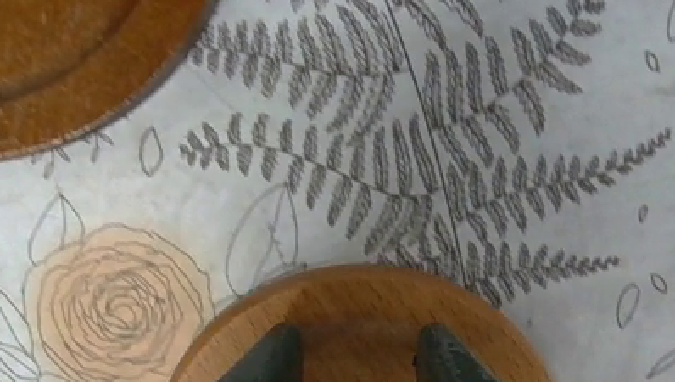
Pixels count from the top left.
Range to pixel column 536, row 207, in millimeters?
153 millimeters

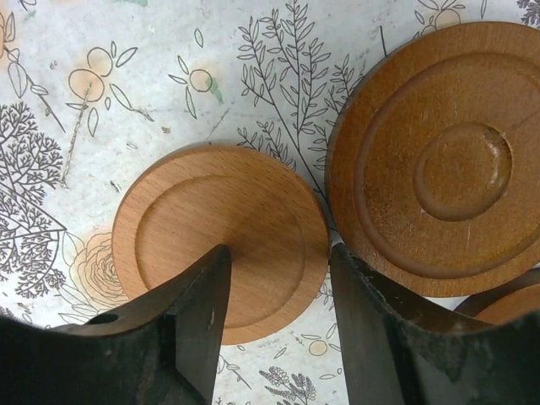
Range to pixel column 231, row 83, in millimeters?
138 millimeters

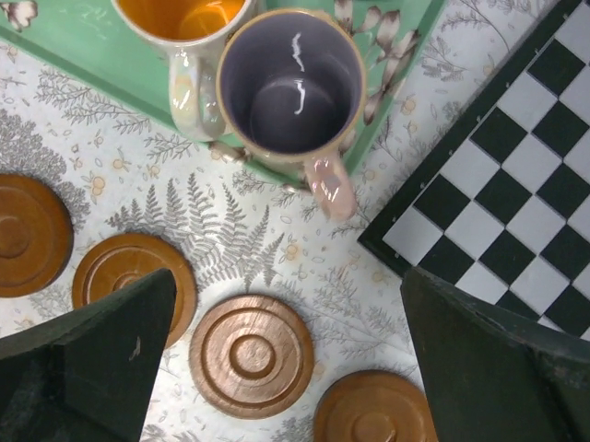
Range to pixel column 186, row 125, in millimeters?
253 millimeters

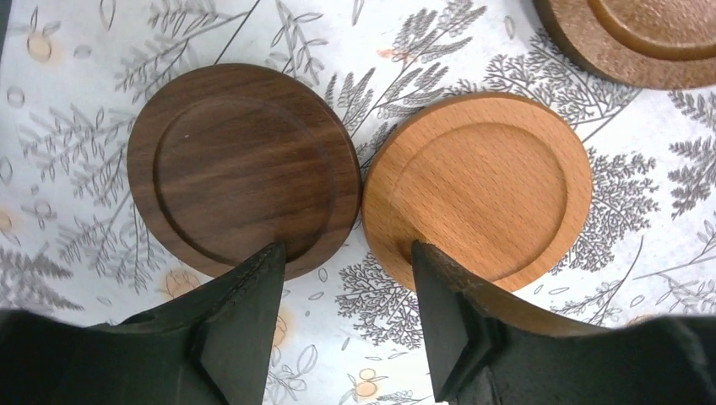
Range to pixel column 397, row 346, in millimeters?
181 millimeters

